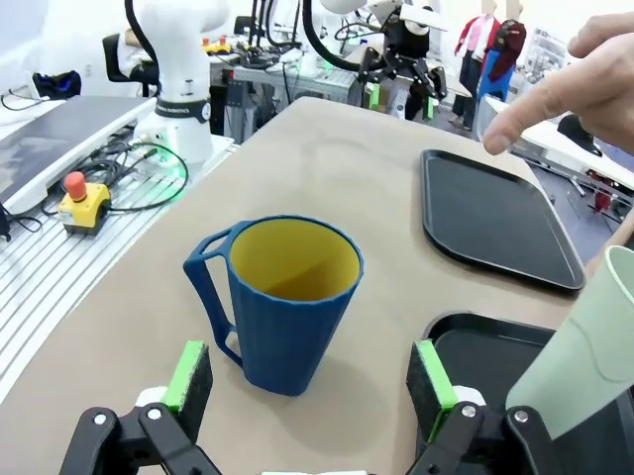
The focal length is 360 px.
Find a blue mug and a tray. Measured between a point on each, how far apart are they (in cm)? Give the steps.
Blue mug: at (293, 266), depth: about 25.2 cm
Tray: at (487, 218), depth: about 51.0 cm
Gap in the image plane: about 28.5 cm
Depth gap = 51.0 - 25.2 = 25.8 cm
Straight-line distance = sqrt(gap in the image plane^2 + depth gap^2) = sqrt(28.5^2 + 25.8^2) = 38.4 cm
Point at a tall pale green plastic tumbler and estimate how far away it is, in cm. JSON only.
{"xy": [584, 368], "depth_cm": 17.6}
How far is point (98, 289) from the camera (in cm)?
29.7
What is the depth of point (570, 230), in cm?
240.6
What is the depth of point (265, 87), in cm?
219.7
